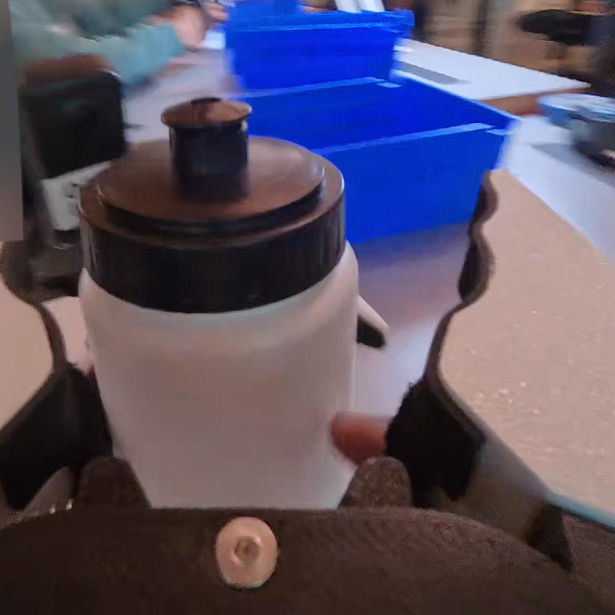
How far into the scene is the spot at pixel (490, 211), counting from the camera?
I'd say 4.3 in.
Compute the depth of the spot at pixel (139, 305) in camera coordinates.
4.6 in.
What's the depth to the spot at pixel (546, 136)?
Close to 28.7 in.
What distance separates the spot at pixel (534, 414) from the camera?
Maybe 3.0 in.
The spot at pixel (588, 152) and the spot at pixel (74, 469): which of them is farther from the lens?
Farther: the spot at pixel (588, 152)
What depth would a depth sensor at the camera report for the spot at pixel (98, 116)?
The spot at pixel (98, 116) sits about 8.3 in away.
